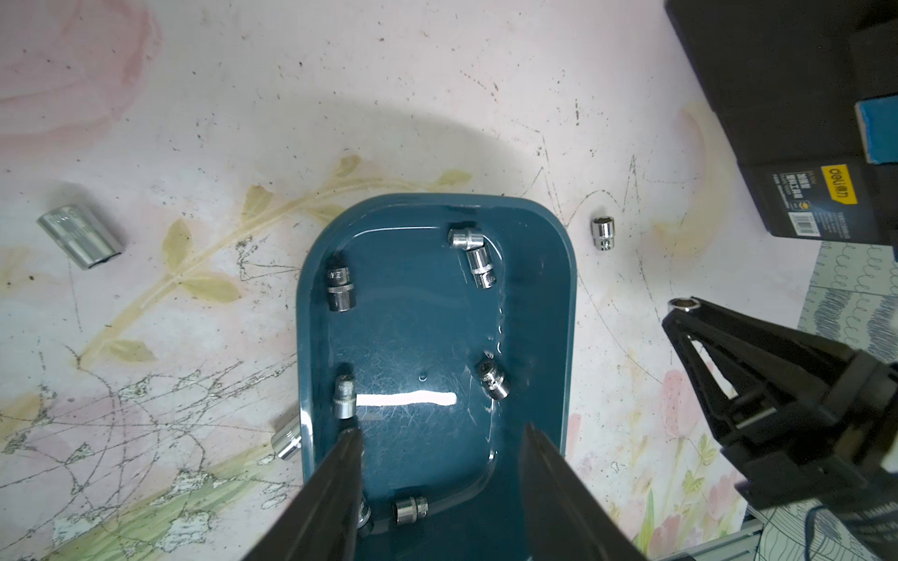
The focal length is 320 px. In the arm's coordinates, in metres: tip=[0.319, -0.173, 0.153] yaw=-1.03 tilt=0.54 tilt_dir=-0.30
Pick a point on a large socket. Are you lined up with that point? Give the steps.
Large socket: pixel (80, 236)
Spot straight below the gripper: (363, 329)
Offset right in the image ≈ -0.132 m
Offset up in the image ≈ 0.060 m
Image right, in the arm's axes = (cos(yaw), sin(yaw)) = (cos(-1.03), sin(-1.03)) = (0.515, -0.857)
Image up, in the arm's axes = (-sin(yaw), cos(yaw)) = (0.857, 0.515)
Move = offset right · image right + offset up · image up = -0.132 · (0.515, -0.857) + 0.060 · (0.857, 0.515) = (-0.017, 0.144) m
New position = tip + move = (0.319, -0.173) + (-0.017, 0.144) = (0.302, -0.029) m
Length of the move = √((-0.017)² + 0.144²) = 0.145 m
Lined up (within 0.02 m)? 0.145 ≥ 0.02, so no
